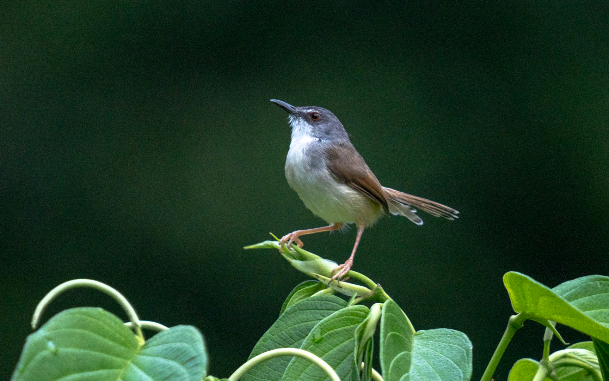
(1) Let me know the depth of the bird at pixel x=340, y=181. Measure in meters.
Solution: 0.406 m
